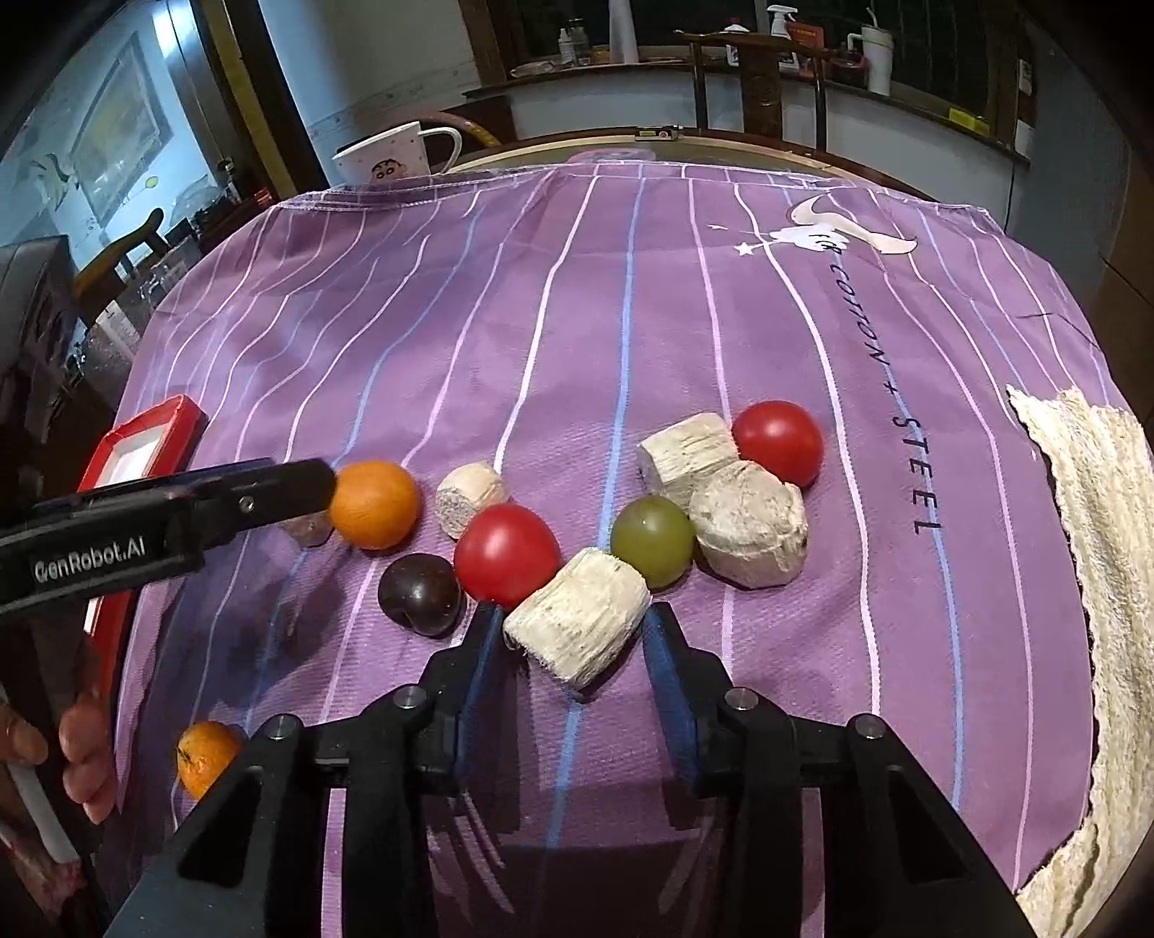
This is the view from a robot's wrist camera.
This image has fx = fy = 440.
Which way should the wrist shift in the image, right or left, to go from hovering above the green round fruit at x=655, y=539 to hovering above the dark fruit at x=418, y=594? Left.
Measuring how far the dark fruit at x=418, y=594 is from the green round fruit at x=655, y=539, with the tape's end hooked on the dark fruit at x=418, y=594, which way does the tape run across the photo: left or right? Right.
